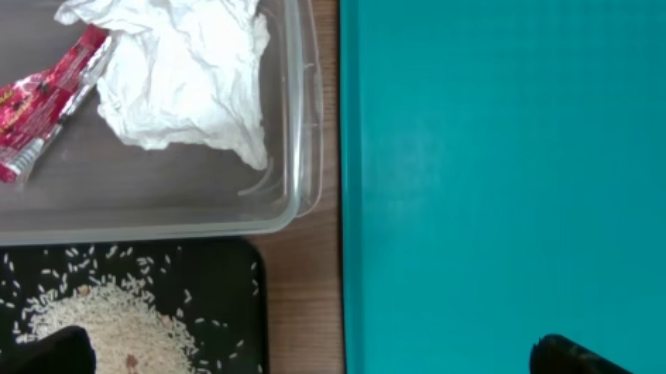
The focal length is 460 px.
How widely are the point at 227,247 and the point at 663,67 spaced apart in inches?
14.83

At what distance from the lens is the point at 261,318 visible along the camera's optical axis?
14.22 inches

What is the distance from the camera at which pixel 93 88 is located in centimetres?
34.8

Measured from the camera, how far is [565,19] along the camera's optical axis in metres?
0.37

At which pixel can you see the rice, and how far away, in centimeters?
(123,345), 35.3 centimeters

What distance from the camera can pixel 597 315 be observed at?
1.234 ft

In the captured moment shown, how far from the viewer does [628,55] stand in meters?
0.37

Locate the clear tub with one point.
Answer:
(301, 103)

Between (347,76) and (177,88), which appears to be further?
(347,76)

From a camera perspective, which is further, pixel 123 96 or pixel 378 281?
pixel 378 281

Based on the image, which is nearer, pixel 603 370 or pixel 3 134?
pixel 603 370

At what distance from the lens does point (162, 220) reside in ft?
1.15

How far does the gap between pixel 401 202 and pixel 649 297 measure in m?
0.22

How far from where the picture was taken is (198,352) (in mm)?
357

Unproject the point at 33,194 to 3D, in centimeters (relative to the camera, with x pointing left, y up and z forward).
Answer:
(23.7, -0.6, 35.1)

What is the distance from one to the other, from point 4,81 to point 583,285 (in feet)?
1.59

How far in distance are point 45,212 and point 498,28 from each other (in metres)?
0.39

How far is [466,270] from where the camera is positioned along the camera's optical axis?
0.37m

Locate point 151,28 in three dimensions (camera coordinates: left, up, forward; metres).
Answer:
(0.124, 0.108, 0.308)
